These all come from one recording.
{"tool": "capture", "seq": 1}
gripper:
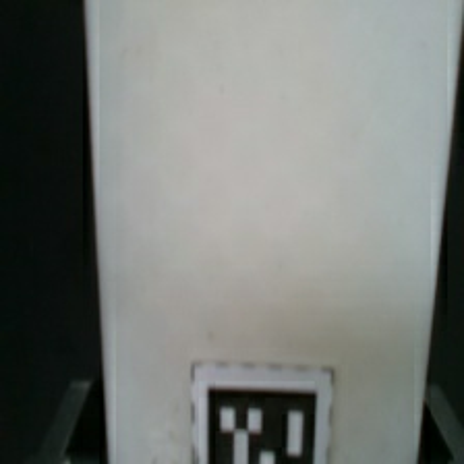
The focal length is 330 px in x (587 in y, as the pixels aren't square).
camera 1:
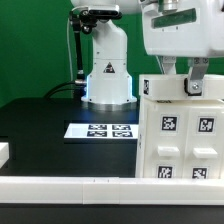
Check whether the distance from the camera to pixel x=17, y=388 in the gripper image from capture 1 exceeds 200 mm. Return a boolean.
true
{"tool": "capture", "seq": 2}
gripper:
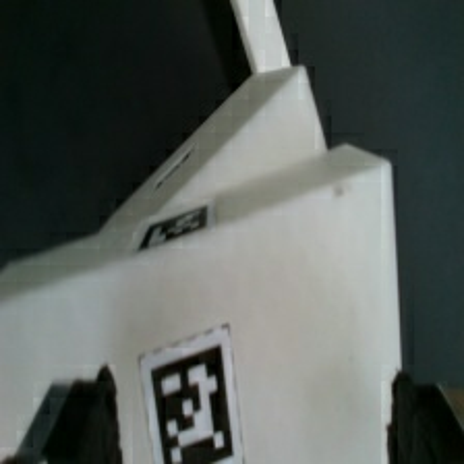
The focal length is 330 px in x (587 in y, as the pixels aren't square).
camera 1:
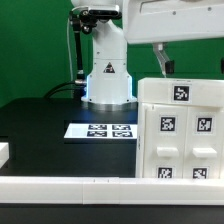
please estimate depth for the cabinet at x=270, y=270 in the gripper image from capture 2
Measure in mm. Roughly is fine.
86 mm
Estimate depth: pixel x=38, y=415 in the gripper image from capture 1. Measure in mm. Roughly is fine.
249 mm
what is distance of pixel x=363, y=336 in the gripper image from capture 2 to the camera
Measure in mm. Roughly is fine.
90 mm
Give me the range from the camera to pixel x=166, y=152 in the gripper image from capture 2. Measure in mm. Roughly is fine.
244 mm
